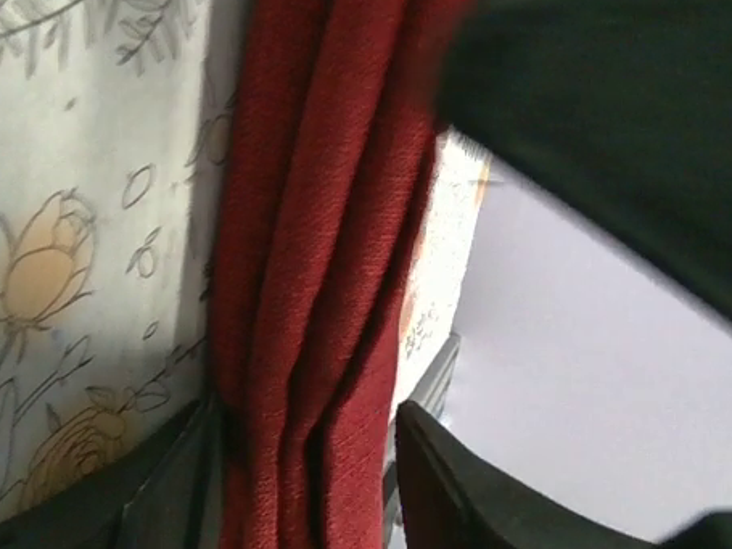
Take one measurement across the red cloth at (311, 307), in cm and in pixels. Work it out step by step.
True span ~ 3.6 cm
Endpoints: (213, 296), (397, 317)
Span in pixels = sqrt((397 - 213)**2 + (317 - 296)**2) = 185 px
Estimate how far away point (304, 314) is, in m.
0.130
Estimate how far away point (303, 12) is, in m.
0.117
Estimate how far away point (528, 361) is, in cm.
61.8
